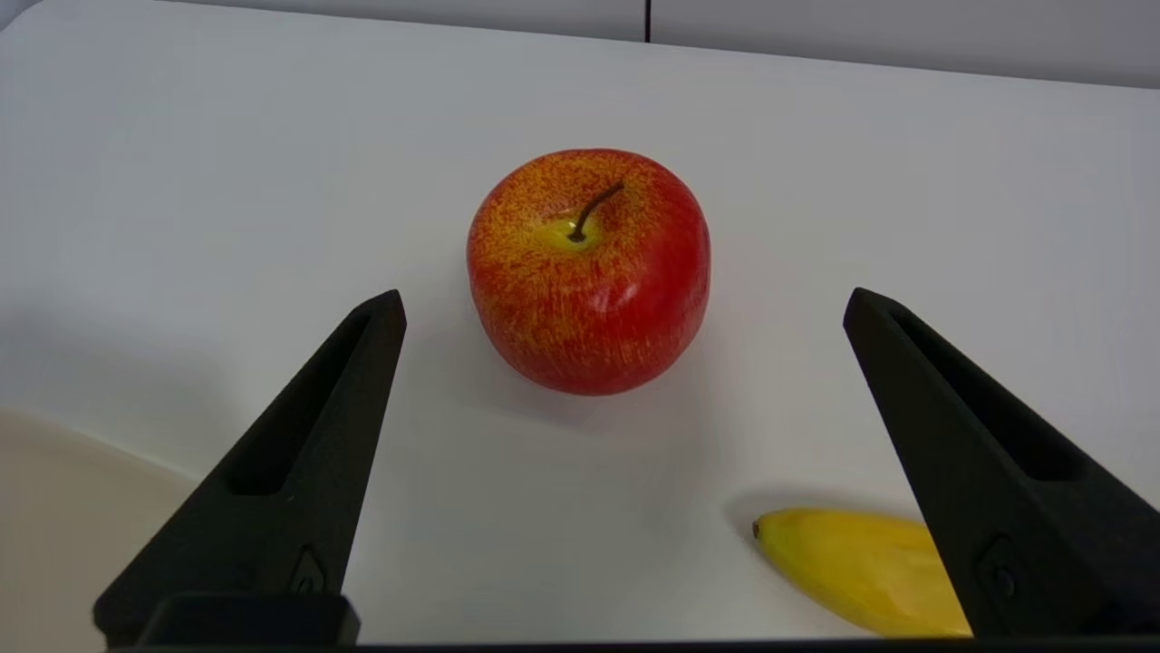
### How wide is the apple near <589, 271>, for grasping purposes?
7.5 centimetres

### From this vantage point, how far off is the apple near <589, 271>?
16.8 centimetres

